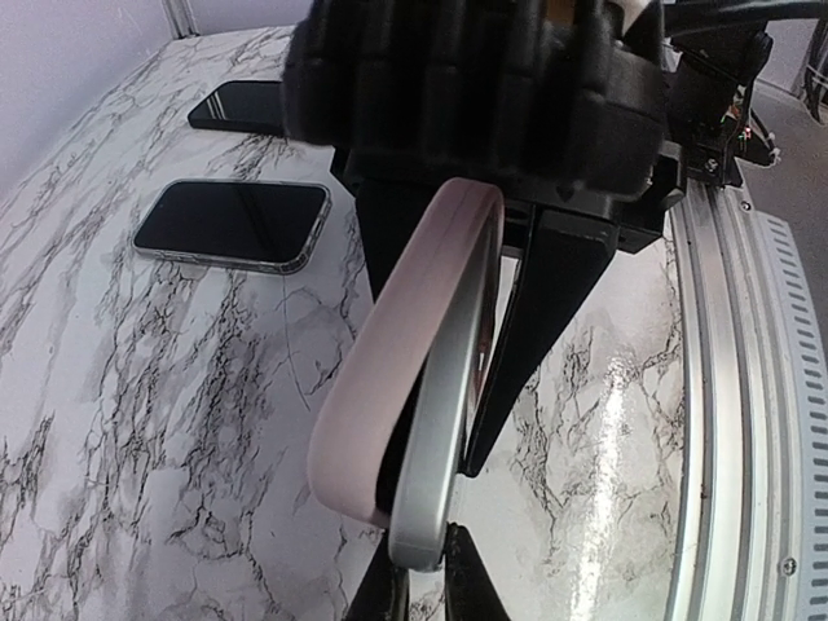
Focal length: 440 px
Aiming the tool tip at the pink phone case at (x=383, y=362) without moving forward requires 0.7 centimeters to the left and 5.4 centimeters up.
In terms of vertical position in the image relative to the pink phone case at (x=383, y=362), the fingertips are further down.
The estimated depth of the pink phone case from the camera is 6.5 centimeters.
